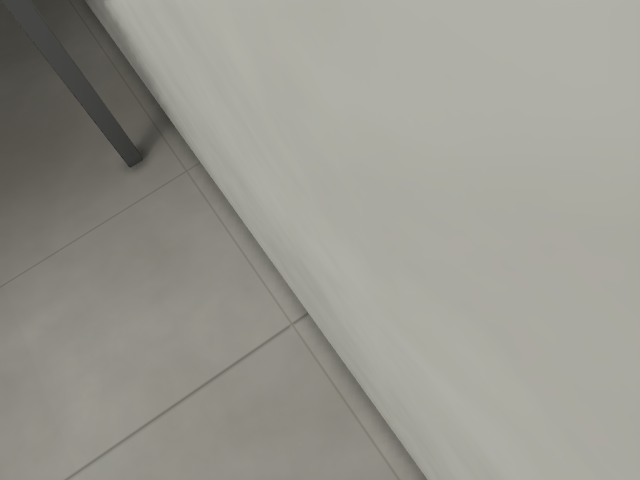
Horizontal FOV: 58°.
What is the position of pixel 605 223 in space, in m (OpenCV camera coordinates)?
(0.074, -0.004, 0.150)

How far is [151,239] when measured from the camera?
63.62 inches

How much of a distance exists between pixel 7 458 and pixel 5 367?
0.235 meters

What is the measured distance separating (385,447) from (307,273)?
0.563 metres

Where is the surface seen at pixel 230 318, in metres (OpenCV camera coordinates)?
(-0.226, 0.198, 1.460)

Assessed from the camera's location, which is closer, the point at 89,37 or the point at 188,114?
the point at 188,114

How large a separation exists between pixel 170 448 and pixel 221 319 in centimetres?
32.3

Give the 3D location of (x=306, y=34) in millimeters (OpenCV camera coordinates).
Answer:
(-6, -94, 264)

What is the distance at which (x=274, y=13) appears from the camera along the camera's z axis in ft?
0.941

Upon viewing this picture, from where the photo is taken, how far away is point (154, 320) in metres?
1.493

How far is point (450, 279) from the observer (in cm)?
29.0

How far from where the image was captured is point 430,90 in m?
0.191

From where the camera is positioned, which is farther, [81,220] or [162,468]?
[81,220]

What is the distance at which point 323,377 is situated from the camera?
1.348m

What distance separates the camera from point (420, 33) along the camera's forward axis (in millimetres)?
175

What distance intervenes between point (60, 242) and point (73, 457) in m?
0.613

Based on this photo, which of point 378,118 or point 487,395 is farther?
point 487,395

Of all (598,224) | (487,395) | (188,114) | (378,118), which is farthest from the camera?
(188,114)

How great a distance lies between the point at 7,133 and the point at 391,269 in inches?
75.22

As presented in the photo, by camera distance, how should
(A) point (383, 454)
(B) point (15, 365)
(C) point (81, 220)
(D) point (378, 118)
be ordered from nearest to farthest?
(D) point (378, 118)
(A) point (383, 454)
(B) point (15, 365)
(C) point (81, 220)

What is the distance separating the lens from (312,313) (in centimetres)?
131.3

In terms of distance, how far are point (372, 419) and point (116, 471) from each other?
598 mm

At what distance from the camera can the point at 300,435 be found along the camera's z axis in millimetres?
1294
